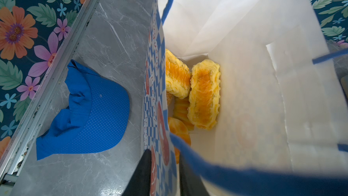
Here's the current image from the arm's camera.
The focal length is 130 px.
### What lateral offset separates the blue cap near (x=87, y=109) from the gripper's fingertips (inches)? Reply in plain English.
To be in line with the blue cap near (x=87, y=109), the fingertips should slide 6.8 in to the left.

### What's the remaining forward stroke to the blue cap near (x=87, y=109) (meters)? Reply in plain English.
Moving straight along its axis, the tool tip reaches the level of the blue cap near (x=87, y=109) after 0.175 m.

